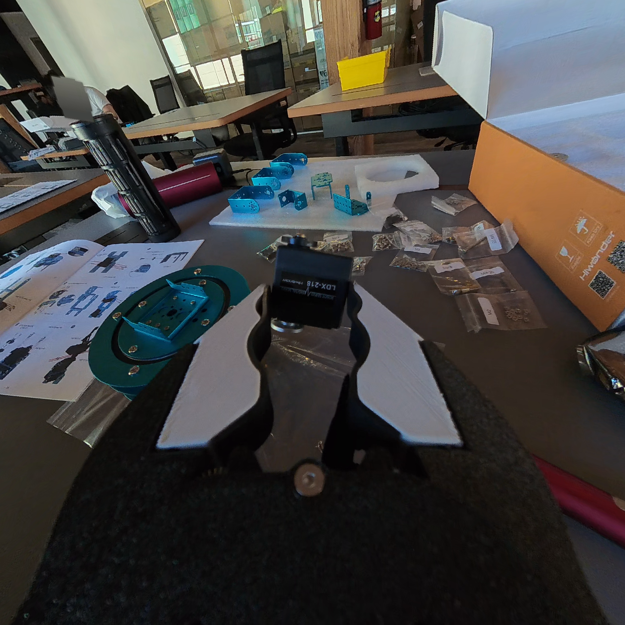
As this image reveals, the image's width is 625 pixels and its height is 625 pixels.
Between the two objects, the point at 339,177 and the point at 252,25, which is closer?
the point at 339,177

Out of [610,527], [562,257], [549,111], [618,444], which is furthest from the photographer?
[549,111]

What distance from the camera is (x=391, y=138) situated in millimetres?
3020

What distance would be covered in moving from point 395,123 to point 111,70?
611.4 centimetres

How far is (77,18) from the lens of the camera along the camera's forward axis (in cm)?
410.1

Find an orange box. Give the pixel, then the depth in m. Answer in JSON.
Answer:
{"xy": [548, 216], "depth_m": 0.239}

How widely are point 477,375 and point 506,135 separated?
0.275 m

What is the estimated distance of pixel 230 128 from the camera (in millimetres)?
3421

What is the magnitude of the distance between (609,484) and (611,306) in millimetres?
120

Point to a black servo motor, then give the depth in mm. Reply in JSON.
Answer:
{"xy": [309, 287], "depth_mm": 137}

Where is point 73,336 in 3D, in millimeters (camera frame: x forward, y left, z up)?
(326, 298, -29)

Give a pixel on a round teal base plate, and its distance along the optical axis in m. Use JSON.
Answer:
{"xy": [111, 358], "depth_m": 0.177}

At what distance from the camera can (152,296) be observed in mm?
218

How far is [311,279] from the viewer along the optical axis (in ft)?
0.446

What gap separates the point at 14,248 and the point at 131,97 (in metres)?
3.383

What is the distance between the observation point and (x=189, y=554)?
42 mm

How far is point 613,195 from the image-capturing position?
179 mm

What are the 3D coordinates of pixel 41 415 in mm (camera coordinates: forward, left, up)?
(250, 258, -98)

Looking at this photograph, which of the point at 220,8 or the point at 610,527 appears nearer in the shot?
the point at 610,527

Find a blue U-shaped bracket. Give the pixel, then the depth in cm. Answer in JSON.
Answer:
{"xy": [169, 312], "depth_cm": 19.6}

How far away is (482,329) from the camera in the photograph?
22.4cm
